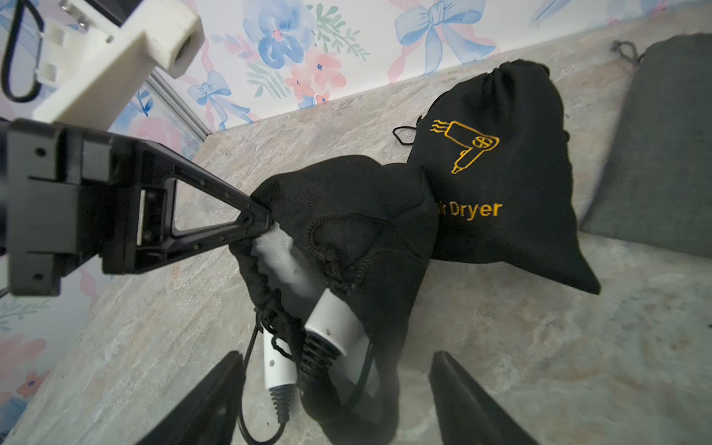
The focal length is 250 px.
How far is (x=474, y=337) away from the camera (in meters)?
0.250

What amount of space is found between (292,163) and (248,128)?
0.896 ft

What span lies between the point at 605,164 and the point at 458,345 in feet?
0.865

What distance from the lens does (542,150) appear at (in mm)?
241

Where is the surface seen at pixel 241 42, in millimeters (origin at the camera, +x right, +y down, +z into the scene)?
(-217, -369, 549)

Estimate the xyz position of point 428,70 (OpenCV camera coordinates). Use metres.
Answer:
(0.169, -0.272, 0.478)

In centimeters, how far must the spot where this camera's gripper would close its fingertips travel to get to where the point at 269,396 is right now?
26.1

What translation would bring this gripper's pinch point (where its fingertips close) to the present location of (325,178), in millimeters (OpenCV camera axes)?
(-12, -82, 94)

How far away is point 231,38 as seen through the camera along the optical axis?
0.545 metres

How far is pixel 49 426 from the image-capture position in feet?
1.320

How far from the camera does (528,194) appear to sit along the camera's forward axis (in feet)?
0.761

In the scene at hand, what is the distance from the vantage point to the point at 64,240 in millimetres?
106

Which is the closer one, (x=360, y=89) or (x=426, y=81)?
(x=426, y=81)

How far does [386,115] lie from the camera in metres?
0.516

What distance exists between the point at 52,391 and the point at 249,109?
0.668m

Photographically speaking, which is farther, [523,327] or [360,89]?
[360,89]

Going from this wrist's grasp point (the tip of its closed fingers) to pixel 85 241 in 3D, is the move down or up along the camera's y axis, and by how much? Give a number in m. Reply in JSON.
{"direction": "up", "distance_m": 0.043}

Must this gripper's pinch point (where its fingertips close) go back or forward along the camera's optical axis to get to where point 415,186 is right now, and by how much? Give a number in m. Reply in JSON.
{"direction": "forward", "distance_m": 0.141}

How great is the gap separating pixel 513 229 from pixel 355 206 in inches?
5.99

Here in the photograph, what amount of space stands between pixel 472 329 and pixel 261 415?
0.252 m

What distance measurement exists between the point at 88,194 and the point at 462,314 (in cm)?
30.7

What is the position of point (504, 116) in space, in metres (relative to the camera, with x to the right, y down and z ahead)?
(0.185, -0.111, 0.280)

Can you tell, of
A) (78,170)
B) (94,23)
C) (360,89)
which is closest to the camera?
(78,170)

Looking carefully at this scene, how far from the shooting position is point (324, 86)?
1.840 feet

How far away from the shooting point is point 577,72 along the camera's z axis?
0.390 metres

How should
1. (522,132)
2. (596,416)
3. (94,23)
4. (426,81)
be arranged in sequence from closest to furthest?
(94,23) → (596,416) → (522,132) → (426,81)
